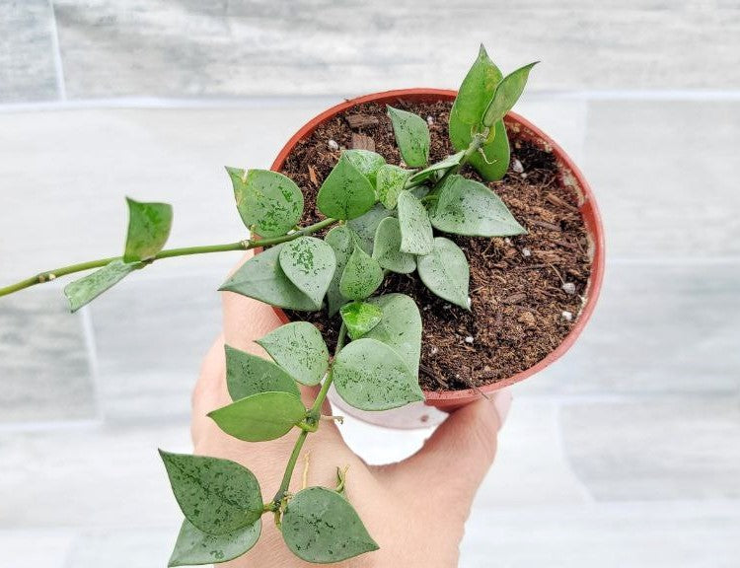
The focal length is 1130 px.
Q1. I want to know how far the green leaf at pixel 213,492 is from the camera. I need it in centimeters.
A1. I'd estimate 30.8 cm.

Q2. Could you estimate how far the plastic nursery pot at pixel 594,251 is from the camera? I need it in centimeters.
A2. About 38.1 cm.

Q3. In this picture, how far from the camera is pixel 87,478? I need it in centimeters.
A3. Somewhere near 55.9 cm.

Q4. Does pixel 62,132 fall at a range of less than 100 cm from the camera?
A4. Yep

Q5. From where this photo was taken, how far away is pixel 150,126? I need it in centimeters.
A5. It's about 53.1 cm away.

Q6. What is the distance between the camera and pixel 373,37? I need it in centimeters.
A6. About 52.9 cm.

